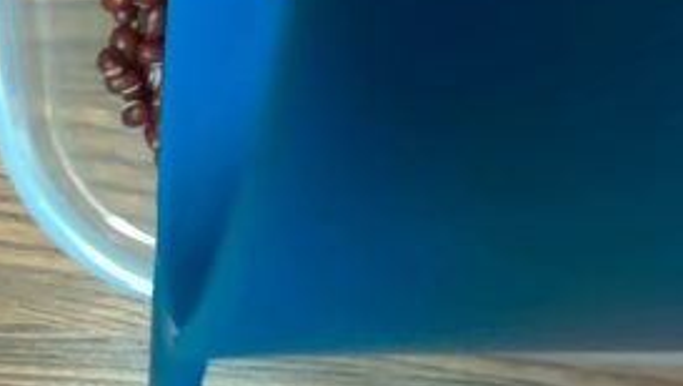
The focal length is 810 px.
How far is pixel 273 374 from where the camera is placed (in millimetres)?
240

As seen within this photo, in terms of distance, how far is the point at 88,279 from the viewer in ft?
0.77

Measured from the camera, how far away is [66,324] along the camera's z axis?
241 millimetres

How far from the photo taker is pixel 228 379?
0.24m

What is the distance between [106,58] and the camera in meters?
0.16

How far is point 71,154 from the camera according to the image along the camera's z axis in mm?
152

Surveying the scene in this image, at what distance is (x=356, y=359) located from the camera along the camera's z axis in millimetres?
236

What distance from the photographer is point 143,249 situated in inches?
6.00

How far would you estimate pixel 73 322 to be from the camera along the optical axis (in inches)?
9.49
